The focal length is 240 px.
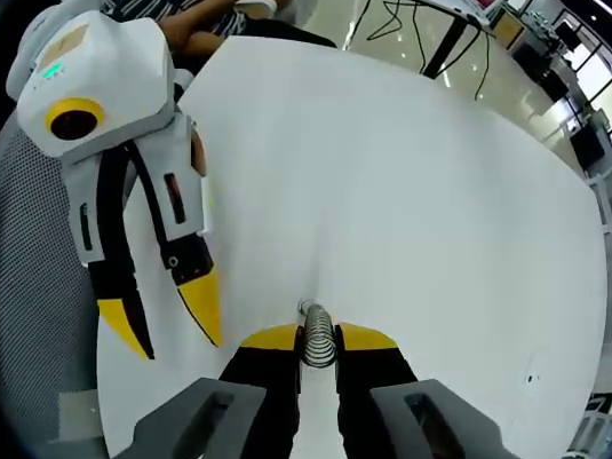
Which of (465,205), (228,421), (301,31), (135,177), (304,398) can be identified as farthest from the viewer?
(301,31)

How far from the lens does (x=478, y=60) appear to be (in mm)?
1788

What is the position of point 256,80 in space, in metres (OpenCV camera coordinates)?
(-0.068, -0.202, 0.282)

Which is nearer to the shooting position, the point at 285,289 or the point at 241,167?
the point at 285,289

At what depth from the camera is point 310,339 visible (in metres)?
0.10

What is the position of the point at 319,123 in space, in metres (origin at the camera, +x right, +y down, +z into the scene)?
(0.016, -0.126, 0.267)

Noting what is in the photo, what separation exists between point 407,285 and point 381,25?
2.38 metres

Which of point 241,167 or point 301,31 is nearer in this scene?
point 241,167

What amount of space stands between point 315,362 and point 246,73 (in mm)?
348

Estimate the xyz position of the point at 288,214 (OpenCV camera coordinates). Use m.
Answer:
(-0.016, -0.014, 0.231)

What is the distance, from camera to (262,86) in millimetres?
279

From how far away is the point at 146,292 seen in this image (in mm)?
194

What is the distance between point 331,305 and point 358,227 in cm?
8.0

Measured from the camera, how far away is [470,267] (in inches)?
9.23

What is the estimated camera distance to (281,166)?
9.66 inches

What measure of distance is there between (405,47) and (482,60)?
4.946 ft

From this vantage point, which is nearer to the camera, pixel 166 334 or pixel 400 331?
pixel 166 334

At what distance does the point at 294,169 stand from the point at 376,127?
0.406 ft

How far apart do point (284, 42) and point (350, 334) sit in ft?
1.38

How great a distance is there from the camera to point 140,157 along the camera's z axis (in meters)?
0.10

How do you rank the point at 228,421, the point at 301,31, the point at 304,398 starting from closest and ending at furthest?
the point at 228,421, the point at 304,398, the point at 301,31

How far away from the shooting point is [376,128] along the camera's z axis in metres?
0.28

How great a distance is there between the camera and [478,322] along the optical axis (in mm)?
216
